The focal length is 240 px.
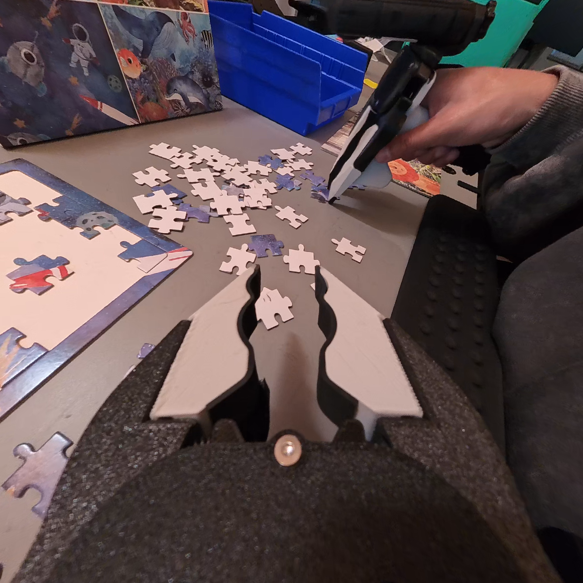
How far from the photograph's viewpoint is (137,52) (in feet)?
1.002

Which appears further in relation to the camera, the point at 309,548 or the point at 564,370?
the point at 564,370

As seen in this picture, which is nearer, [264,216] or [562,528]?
[562,528]

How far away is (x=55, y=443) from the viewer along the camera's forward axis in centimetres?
13.5

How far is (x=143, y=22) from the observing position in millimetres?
299

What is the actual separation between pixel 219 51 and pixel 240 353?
54.6 cm

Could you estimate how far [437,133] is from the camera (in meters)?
0.236

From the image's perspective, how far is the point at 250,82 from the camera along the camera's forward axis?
420 millimetres

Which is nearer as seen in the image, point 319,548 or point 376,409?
point 319,548

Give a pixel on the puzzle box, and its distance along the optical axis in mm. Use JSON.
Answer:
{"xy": [94, 63], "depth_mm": 281}

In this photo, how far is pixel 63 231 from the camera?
21.5cm

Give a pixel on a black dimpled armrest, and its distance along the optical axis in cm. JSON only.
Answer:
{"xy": [448, 299], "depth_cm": 24.4}

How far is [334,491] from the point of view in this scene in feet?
0.149

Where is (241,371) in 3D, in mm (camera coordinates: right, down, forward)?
(-15, 24, 73)

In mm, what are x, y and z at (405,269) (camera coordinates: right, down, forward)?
(134, -26, 288)

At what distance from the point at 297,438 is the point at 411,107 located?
28.4 centimetres

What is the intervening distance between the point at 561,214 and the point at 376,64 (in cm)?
111.9

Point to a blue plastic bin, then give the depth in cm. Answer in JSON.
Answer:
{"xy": [284, 69], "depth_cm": 37.7}

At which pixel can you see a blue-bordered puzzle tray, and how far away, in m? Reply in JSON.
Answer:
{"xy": [151, 284], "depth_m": 0.204}

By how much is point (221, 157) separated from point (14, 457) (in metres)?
0.349

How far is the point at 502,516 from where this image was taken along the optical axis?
1.81 inches
